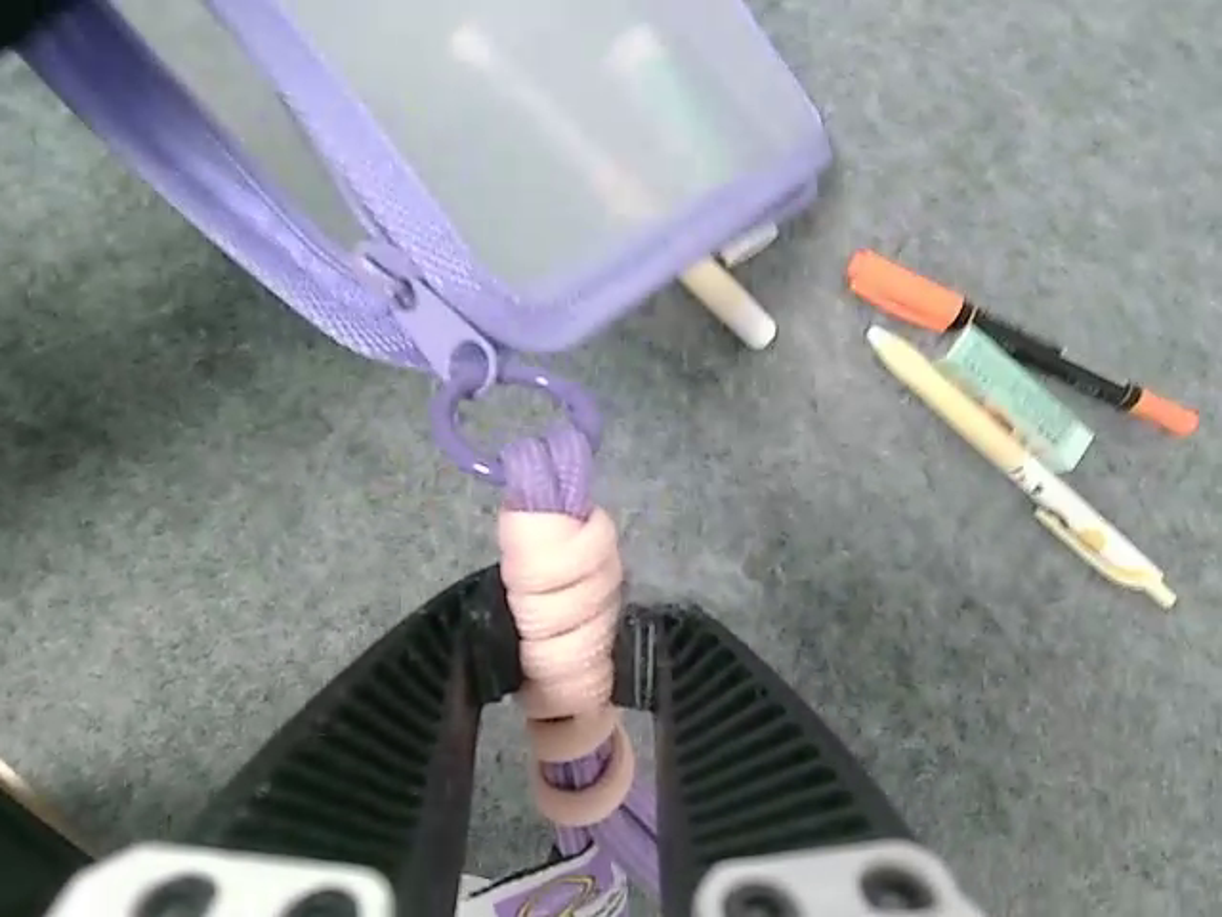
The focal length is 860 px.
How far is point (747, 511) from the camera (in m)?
0.286
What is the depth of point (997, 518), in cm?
30.4
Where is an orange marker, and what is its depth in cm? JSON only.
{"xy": [905, 295], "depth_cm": 29.7}
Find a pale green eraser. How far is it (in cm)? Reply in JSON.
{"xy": [978, 362], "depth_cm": 29.3}
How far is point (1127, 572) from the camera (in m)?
0.302
